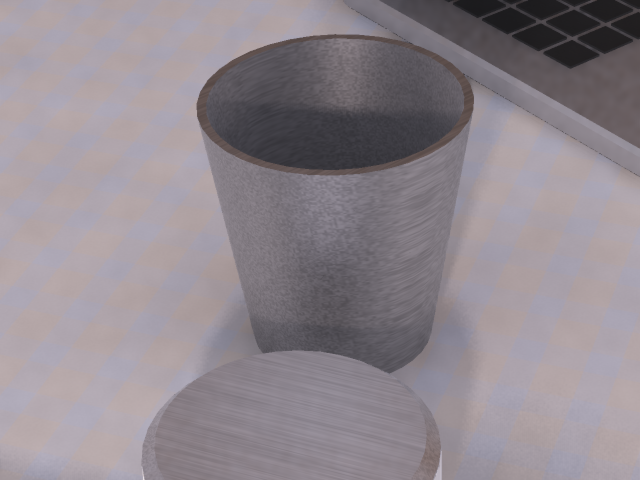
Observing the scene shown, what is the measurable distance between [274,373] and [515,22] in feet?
0.90

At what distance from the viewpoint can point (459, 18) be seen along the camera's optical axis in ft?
2.47

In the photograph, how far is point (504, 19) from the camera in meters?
0.75

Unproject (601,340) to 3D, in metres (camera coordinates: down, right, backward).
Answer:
(0.033, 0.093, -0.588)

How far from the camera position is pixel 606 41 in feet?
2.39

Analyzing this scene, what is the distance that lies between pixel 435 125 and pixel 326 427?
12.1 centimetres

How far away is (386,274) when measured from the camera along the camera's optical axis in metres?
0.55

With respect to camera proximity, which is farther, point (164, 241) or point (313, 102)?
point (164, 241)

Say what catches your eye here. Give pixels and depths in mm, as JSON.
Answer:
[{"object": "cup", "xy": [344, 225], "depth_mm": 528}]

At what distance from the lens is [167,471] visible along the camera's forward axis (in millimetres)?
491

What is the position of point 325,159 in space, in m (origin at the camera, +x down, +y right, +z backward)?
(-0.027, 0.002, -0.601)

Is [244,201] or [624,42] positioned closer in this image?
[244,201]

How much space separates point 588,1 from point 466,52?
68mm

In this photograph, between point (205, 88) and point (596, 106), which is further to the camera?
point (596, 106)

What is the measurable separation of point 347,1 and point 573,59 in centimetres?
11.8

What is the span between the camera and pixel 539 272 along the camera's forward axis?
0.62m

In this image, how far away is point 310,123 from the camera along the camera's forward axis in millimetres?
594

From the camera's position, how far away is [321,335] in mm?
561
